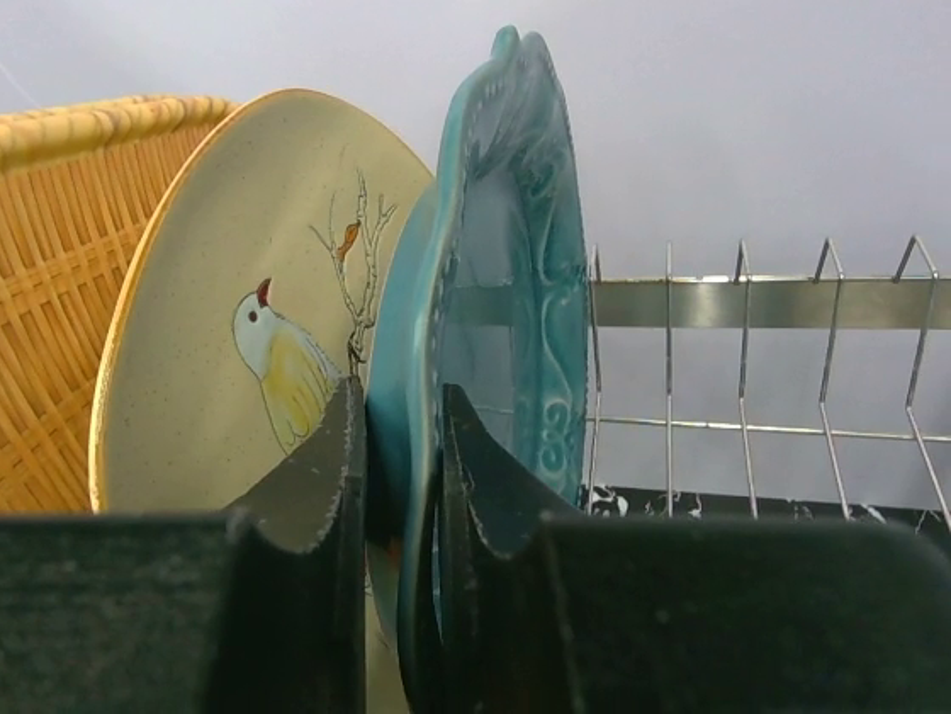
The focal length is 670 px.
Measured along the approach axis, the fingertips are short of the teal plate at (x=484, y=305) by 39 mm.
From the end effector fingertips to the dish rack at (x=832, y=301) it is 215 mm.
Measured sideways from the fingers, the position of the teal plate is 21 mm to the right.
